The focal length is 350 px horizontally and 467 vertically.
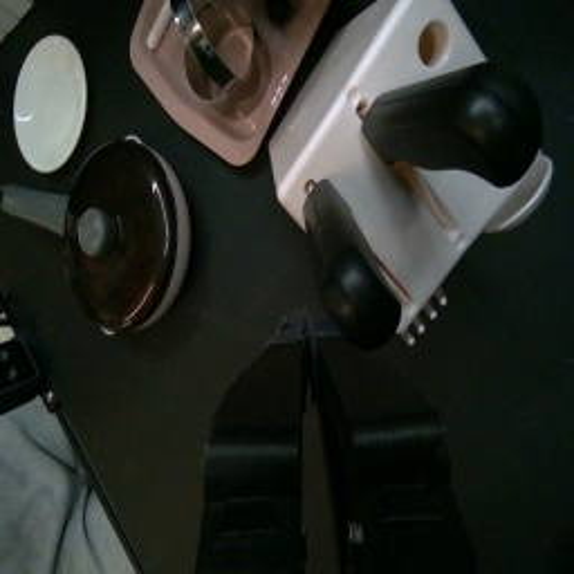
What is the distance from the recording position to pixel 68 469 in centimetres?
54.7

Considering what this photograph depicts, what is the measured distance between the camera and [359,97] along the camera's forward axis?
0.364 ft

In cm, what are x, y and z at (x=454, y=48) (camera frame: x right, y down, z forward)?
(5.2, -5.6, 11.0)

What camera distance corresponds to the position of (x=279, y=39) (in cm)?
24.8

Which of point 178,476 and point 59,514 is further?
point 59,514

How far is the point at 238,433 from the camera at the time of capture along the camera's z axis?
7.4cm

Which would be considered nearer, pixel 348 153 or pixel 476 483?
pixel 348 153

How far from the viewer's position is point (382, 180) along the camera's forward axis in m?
0.116

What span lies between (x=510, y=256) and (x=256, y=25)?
205 mm

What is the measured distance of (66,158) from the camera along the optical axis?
31.9cm

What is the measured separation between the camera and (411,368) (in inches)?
8.54

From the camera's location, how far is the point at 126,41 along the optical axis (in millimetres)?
311

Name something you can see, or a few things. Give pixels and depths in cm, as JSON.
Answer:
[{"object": "knife holder", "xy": [395, 216], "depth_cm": 11.9}]

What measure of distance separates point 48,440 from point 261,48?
0.552 metres

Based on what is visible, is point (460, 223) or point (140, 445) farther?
point (140, 445)

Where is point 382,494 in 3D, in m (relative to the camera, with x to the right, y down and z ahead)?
(0.019, 0.032, 0.071)

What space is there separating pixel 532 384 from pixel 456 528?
6.44 inches

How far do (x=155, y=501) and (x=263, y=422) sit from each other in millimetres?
256
